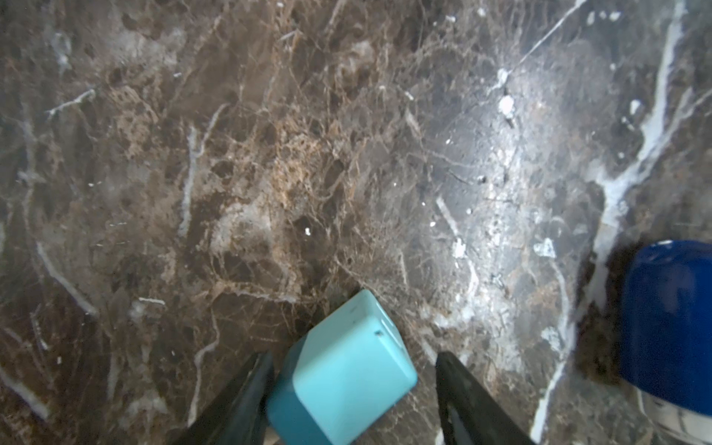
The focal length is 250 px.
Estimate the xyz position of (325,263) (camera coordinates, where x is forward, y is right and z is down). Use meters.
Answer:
(0.116, -0.013, 0.019)

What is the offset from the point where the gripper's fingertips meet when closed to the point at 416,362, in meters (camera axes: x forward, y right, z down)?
(0.022, 0.030, 0.011)

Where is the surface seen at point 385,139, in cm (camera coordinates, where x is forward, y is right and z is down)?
(11.4, 1.5, -3.5)

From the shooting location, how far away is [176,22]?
0.114 meters

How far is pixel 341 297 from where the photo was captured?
117 mm

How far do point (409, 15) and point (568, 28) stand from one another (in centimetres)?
7.2

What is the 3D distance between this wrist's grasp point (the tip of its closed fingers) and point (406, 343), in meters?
0.033

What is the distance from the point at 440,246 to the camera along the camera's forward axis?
0.379ft

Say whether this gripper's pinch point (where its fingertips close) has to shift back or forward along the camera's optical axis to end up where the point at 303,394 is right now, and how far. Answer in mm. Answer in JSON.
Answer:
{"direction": "back", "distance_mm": 22}

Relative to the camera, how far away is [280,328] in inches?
4.62

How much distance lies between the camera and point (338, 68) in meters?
0.114

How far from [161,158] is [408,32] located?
12.5 centimetres

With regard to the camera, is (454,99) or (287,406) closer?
(287,406)

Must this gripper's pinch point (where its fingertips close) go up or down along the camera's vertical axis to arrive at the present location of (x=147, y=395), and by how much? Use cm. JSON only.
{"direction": "down", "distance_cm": 2.8}

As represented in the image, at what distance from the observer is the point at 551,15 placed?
0.112 meters

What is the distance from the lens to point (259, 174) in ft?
0.379

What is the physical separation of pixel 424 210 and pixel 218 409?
0.323 ft

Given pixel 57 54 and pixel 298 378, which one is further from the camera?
pixel 57 54

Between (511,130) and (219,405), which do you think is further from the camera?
(511,130)

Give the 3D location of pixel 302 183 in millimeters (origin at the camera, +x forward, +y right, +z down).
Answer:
(115, -24, -17)

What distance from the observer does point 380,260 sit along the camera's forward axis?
4.56 inches

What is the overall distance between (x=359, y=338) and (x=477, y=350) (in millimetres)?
74

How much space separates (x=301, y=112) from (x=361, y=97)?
2.8 centimetres

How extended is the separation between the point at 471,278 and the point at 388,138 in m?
0.072

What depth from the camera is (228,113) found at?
0.377 feet
